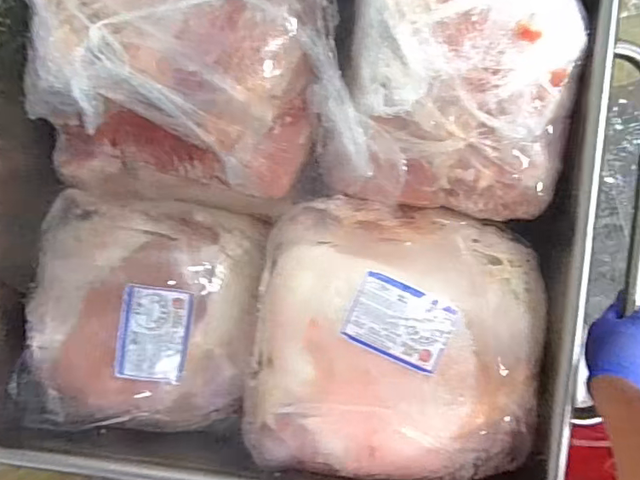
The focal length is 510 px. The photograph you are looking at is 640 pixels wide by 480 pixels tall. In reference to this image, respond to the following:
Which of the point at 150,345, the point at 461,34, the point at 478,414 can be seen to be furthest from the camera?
the point at 150,345

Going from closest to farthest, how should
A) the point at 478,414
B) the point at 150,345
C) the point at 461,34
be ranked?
the point at 461,34 → the point at 478,414 → the point at 150,345

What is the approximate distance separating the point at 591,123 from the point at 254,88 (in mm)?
360

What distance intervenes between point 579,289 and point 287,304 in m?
0.308

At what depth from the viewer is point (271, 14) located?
53.7 centimetres

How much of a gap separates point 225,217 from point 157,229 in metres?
0.080

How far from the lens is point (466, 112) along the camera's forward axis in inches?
20.82

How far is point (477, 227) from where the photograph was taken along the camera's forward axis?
0.590 meters

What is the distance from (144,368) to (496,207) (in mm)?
452

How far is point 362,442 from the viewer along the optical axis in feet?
1.807

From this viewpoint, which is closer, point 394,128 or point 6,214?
point 394,128

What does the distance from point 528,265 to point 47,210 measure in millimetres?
588

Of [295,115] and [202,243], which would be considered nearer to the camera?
[295,115]

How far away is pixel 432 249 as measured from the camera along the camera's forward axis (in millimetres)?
570

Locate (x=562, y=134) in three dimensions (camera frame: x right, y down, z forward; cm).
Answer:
(27.2, -11.9, 54.6)

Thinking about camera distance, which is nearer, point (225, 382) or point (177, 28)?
point (177, 28)

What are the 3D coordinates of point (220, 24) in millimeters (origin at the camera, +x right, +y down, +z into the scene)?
(-105, -232, 544)

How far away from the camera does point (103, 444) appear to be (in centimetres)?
63.5

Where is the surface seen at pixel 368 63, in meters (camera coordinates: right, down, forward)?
(0.053, -0.189, 0.532)

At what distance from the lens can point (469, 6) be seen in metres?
0.504

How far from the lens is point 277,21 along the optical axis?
0.536 metres

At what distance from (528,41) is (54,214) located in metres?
0.594

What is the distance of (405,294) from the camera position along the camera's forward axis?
1.779ft
